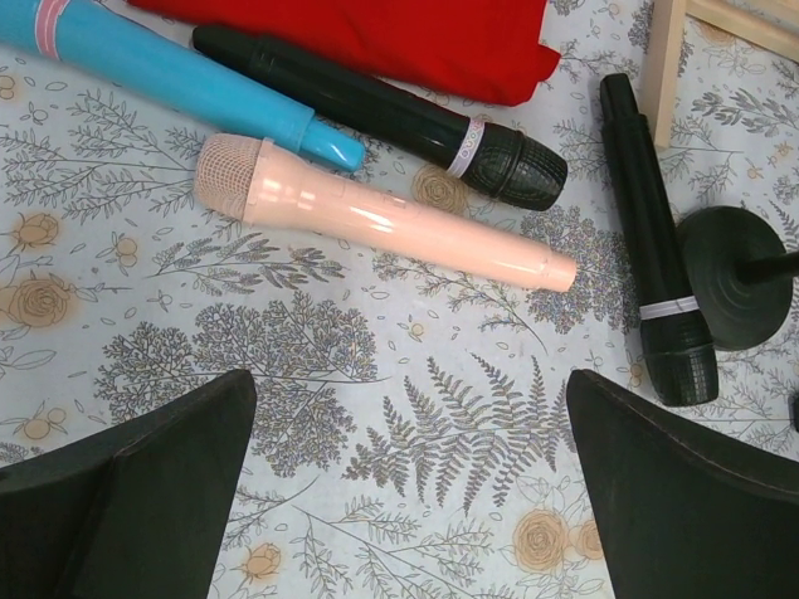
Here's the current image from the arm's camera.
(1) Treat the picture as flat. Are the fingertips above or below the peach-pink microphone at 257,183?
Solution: In the picture, the fingertips are below the peach-pink microphone at 257,183.
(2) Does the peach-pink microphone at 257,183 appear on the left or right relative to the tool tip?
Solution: Pretty sure it's left.
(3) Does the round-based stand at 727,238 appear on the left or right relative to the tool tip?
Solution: Pretty sure it's right.
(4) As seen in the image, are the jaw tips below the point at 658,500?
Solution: No.
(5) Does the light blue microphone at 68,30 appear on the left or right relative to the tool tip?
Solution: Pretty sure it's left.
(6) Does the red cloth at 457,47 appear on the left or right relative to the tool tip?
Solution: Pretty sure it's right.
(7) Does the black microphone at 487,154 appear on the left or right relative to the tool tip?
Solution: Pretty sure it's right.
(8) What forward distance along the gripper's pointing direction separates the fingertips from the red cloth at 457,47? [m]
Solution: Still 0.261 m.
